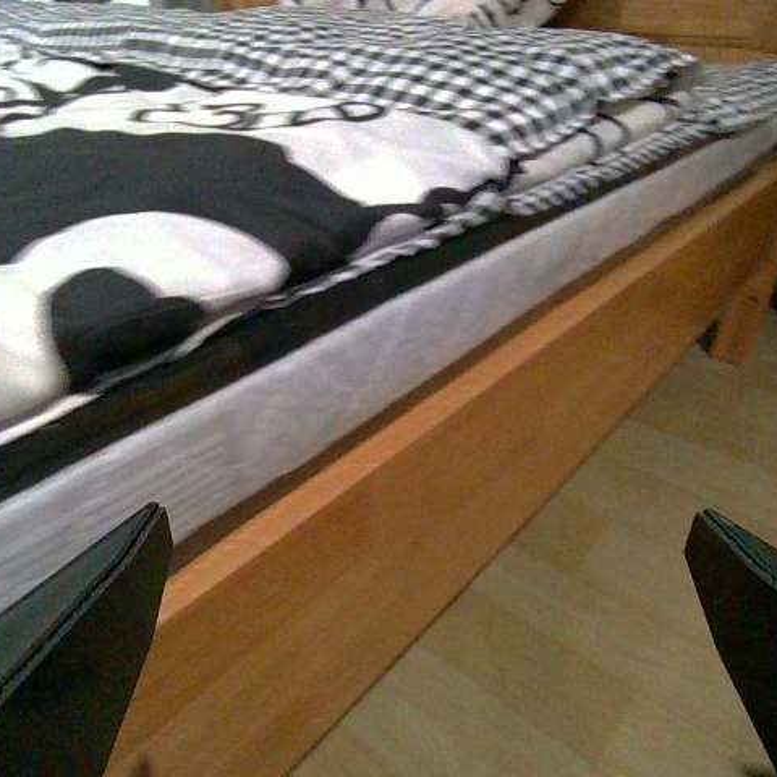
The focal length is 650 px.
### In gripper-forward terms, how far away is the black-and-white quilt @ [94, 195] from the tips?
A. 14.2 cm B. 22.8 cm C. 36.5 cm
B. 22.8 cm

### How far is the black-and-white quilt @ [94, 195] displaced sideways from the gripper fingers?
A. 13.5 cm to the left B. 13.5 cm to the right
A. 13.5 cm to the left

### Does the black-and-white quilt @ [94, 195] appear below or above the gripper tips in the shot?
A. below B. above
B. above

